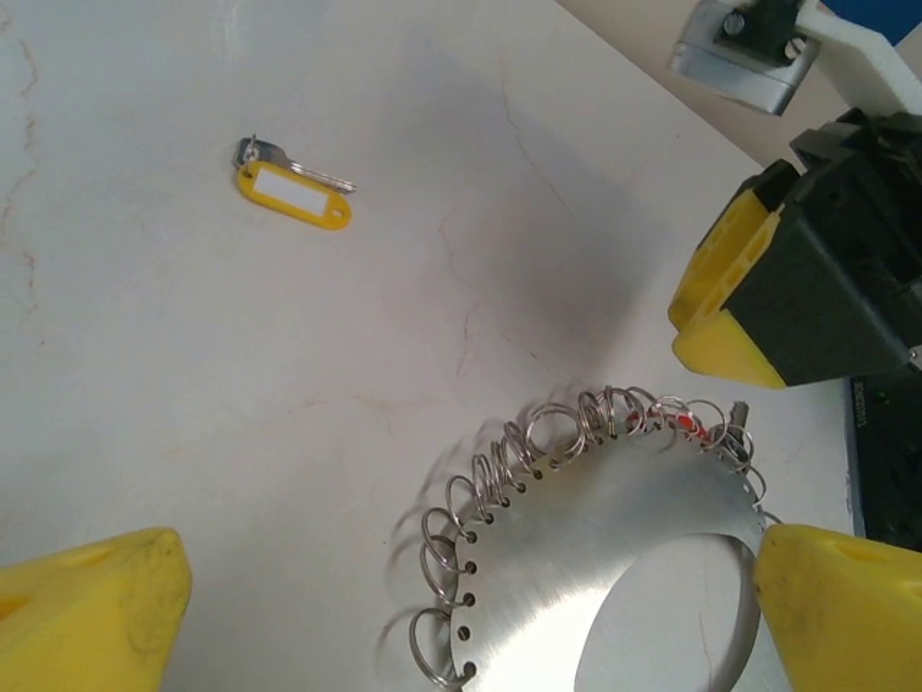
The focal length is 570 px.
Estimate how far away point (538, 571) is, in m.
0.196
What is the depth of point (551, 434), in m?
0.236
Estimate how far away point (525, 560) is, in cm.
19.6
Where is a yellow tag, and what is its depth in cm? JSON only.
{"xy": [277, 188], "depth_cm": 23.8}
